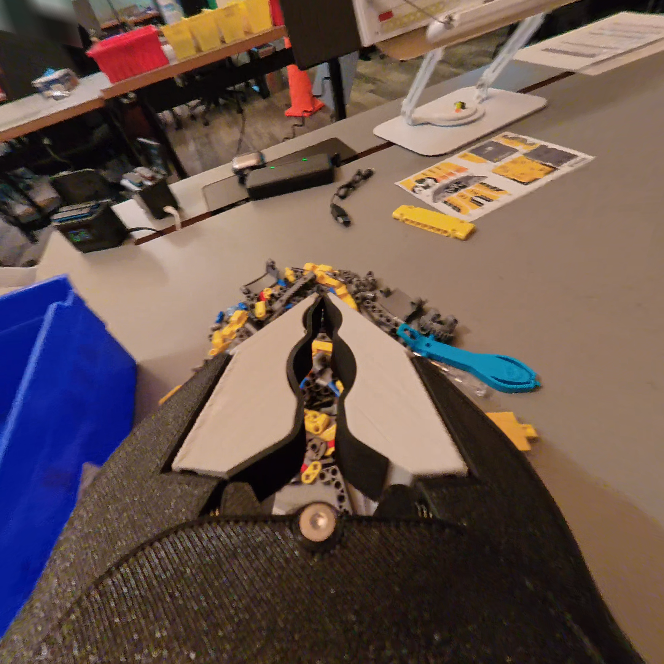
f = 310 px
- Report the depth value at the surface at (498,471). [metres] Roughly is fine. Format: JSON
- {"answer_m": 0.07}
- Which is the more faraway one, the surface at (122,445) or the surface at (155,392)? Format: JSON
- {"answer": "surface at (155,392)"}
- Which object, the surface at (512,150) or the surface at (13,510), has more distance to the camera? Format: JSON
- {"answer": "surface at (512,150)"}
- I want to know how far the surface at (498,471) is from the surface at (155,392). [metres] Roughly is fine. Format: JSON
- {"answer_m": 0.29}
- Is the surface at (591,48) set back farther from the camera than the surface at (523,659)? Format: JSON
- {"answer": true}
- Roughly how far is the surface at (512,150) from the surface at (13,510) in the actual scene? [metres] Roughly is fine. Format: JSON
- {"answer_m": 0.57}
